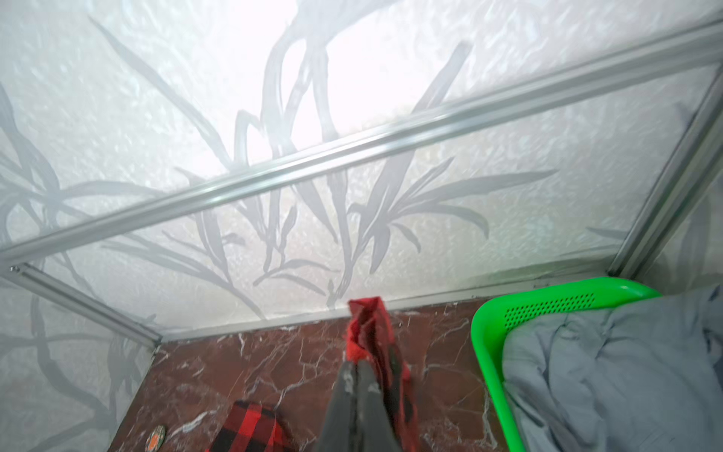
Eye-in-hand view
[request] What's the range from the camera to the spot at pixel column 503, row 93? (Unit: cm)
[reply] 27.6cm.
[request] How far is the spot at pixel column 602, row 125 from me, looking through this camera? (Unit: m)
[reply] 0.326m.
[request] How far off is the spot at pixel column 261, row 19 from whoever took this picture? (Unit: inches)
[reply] 10.5in.
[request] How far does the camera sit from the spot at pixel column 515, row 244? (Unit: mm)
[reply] 481mm.
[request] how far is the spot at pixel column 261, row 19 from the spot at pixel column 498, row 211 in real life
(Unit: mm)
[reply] 422mm.
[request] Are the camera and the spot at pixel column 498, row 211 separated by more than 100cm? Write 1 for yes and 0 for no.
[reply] 0
